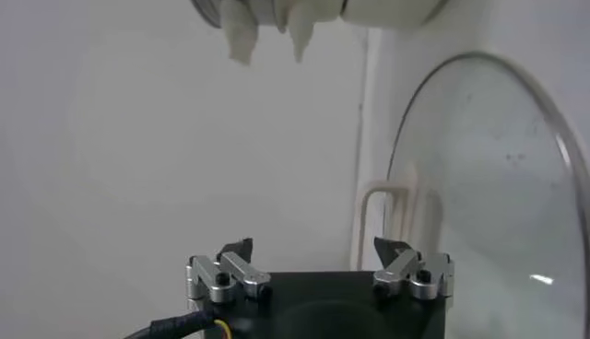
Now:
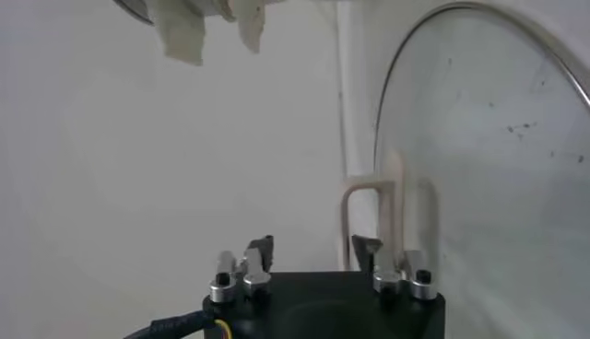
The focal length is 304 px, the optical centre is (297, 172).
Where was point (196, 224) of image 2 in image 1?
[213, 209]
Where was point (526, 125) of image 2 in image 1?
[520, 156]
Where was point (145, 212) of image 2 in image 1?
[167, 191]
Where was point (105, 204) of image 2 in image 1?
[132, 179]
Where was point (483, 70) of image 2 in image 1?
[494, 110]
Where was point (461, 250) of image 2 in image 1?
[458, 251]
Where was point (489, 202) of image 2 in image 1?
[486, 213]
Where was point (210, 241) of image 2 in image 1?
[223, 227]
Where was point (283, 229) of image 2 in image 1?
[292, 224]
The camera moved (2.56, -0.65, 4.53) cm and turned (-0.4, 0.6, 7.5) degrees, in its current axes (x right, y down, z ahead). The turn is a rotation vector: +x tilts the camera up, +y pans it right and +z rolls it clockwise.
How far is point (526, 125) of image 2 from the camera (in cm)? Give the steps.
Match in image 1: (520, 156)
Lens distortion: small
Without the rotation = (520, 156) rotated by (0.4, -0.6, -7.5) degrees = (511, 125)
Shift in x = 511 - 526 = -15 px
Pixels from centre = 511 - 297 = 214 px
Depth = (focal length * move right - pixels from centre * move ahead) / shift = (304 * 2.56 - 214 * 4.53) / (-15) = (778.24 - 969.42) / (-15) = -191.18 / (-15) = 12.7 cm
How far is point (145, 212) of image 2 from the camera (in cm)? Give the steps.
Match in image 1: (167, 191)
Lens distortion: small
Without the rotation = (167, 191) rotated by (0.4, -0.6, -7.5) degrees = (167, 206)
Shift in x = 167 - 145 = 22 px
Pixels from centre = 167 - 297 = -130 px
Depth = (focal length * move right - pixels from centre * move ahead) / shift = (304 * 2.56 - (-130) * 4.53) / 22 = (778.24 - (-588.9)) / 22 = 1367.14 / 22 = 62.1 cm
